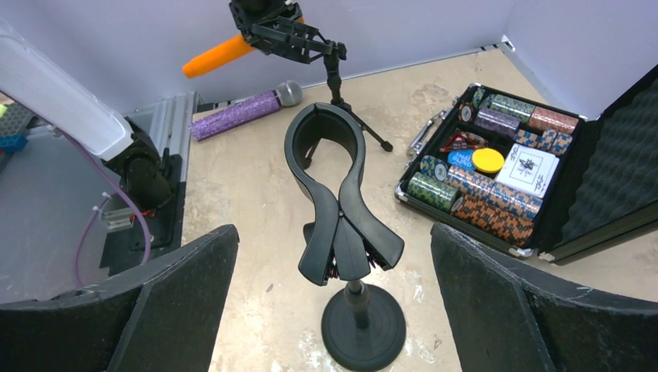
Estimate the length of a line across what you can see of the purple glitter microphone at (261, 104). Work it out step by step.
True span ≈ 23.8 cm
Edge pixels: (191, 133), (301, 89)
Span in pixels = √((301 − 191)² + (133 − 89)²) = 118 px
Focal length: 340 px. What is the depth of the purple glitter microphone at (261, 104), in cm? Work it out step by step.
Depth = focal length × true span / span in pixels = 340 × 23.8 / 118 = 68.6 cm
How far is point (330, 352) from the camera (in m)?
0.43
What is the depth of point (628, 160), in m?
0.40
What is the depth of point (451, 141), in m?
0.59
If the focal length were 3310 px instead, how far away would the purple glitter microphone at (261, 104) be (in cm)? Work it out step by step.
Depth = focal length × true span / span in pixels = 3310 × 23.8 / 118 = 667.6 cm
